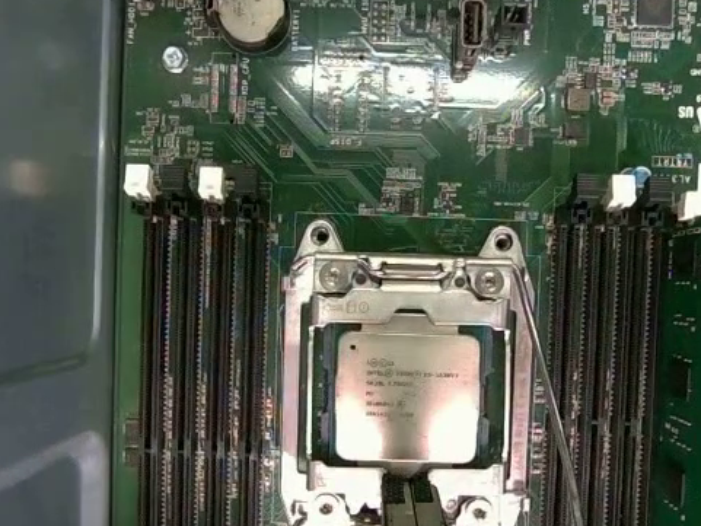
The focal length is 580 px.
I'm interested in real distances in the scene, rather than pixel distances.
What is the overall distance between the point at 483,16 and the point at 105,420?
0.543 ft

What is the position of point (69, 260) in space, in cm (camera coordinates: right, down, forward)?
(-7.7, -0.1, 16.1)

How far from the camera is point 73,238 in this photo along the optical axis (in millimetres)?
164

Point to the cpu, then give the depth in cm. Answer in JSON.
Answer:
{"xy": [405, 388], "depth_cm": 16.8}

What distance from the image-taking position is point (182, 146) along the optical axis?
184mm

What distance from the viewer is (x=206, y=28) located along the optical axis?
0.607 feet

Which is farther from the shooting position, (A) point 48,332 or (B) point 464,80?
(B) point 464,80

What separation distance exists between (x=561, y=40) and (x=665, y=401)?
0.376ft

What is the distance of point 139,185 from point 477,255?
0.100m

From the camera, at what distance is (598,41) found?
0.180 metres

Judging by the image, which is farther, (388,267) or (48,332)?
(388,267)

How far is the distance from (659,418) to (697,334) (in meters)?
0.033

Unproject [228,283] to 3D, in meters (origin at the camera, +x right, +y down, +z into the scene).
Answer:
(-0.037, 0.006, 0.178)

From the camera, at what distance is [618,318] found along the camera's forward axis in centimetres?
17.2

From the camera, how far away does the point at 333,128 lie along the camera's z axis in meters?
0.182

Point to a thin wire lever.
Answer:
[557,423]

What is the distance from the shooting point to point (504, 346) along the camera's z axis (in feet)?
0.561

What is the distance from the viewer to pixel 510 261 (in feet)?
0.564

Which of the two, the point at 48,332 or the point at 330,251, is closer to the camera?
the point at 48,332
